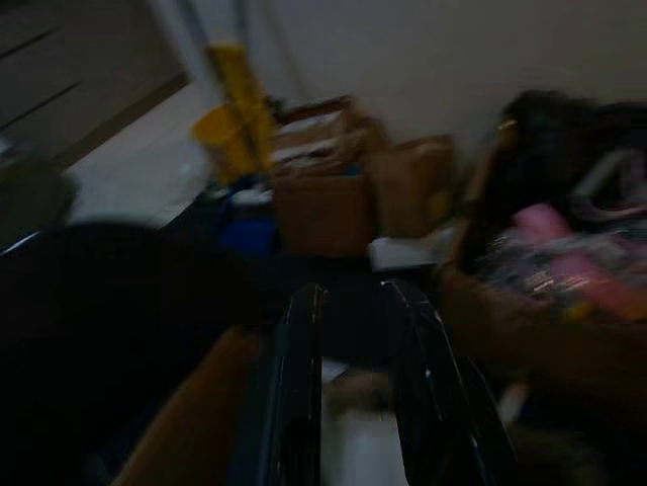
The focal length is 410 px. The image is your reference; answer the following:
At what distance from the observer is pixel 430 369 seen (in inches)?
2.85

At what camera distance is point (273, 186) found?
1.069 meters

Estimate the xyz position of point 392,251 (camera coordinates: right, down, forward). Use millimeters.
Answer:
(159, 27, 1034)

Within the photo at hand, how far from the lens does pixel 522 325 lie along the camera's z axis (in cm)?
63.2

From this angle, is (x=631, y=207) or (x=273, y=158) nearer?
(x=631, y=207)

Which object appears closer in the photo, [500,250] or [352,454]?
[352,454]

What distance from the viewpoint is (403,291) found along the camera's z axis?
101 mm

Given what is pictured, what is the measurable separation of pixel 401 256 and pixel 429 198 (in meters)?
0.155

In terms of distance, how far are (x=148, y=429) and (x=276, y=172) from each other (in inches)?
29.43

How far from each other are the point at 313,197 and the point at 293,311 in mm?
960

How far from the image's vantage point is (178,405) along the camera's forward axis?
393mm

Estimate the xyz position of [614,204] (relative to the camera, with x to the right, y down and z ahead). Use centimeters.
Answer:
(46.1, -5.9, 67.0)

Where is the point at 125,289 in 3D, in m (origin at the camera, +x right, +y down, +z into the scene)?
(-0.190, 0.045, 0.386)

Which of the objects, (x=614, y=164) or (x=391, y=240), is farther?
(x=391, y=240)

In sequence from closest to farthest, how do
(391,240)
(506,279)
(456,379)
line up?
(456,379) < (506,279) < (391,240)

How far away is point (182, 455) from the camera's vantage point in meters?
0.391

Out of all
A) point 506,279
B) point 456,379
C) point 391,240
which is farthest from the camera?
point 391,240

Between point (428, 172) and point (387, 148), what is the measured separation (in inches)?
5.58

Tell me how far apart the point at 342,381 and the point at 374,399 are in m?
0.034

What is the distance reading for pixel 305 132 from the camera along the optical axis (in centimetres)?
100.5

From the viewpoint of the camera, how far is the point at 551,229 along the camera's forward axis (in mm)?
637

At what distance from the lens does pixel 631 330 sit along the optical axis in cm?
55.8

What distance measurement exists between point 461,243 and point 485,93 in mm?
390
